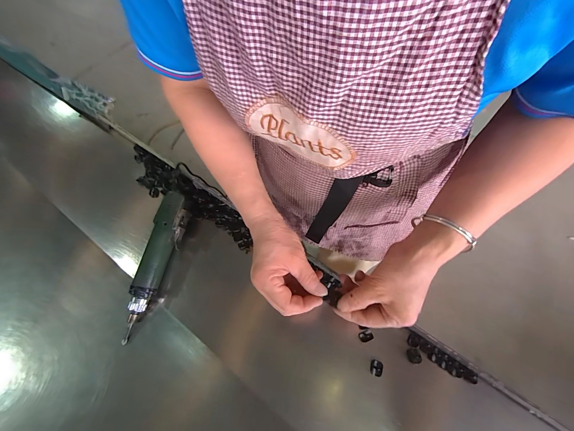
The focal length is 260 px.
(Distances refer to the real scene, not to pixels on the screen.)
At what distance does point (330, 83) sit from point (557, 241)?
169.0 cm

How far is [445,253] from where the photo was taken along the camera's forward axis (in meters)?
0.266

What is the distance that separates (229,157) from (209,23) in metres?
0.153

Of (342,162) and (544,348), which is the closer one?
(342,162)

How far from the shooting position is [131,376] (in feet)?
5.093

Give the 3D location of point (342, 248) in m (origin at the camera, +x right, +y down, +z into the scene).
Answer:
(0.133, 0.078, 0.608)

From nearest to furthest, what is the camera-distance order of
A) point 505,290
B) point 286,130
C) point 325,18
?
point 325,18 < point 286,130 < point 505,290

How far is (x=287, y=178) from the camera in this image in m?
0.388

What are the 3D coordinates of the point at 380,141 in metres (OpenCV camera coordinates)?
(0.076, -0.060, 0.208)

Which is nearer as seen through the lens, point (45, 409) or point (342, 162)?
point (342, 162)

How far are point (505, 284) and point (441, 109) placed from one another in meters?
1.520

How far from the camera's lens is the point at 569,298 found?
3.669 feet

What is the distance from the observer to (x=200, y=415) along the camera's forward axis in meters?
1.869

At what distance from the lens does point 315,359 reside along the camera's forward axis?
1174 mm

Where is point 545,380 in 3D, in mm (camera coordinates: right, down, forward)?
(1023, 654, 1010)

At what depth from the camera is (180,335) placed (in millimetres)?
1963

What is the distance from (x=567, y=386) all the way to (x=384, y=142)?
1.435 metres

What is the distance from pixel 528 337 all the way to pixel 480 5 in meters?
1.517

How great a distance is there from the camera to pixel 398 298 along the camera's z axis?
0.898ft

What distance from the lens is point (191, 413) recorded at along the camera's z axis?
186.5 cm

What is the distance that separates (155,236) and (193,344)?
1.848 m

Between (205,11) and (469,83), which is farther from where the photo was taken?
(205,11)

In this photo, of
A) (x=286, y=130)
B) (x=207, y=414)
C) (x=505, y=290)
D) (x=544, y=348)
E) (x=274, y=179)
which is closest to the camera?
(x=286, y=130)
